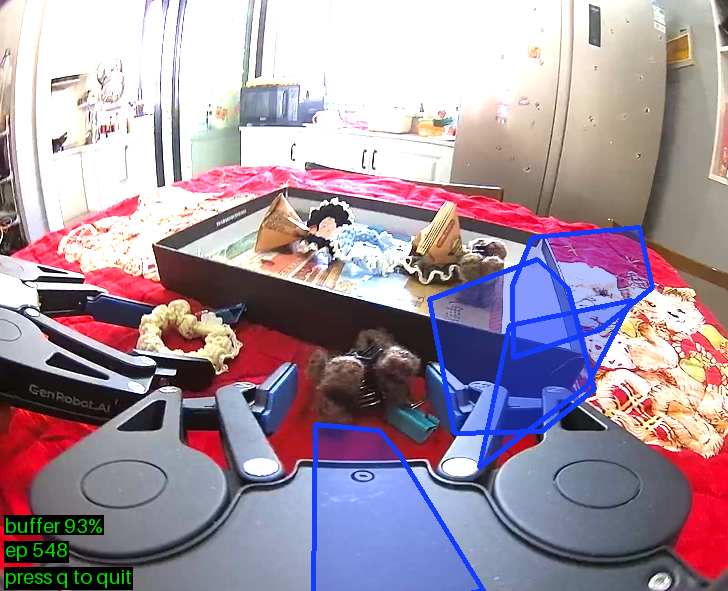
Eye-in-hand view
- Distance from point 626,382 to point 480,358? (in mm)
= 127
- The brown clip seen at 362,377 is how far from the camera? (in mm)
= 139
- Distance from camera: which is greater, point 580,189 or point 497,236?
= point 580,189
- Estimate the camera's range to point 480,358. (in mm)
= 175
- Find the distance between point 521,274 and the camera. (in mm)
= 315
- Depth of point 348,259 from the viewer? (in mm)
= 277
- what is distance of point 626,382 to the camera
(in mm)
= 180
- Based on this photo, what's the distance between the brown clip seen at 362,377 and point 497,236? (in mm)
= 273
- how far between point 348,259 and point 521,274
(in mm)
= 176
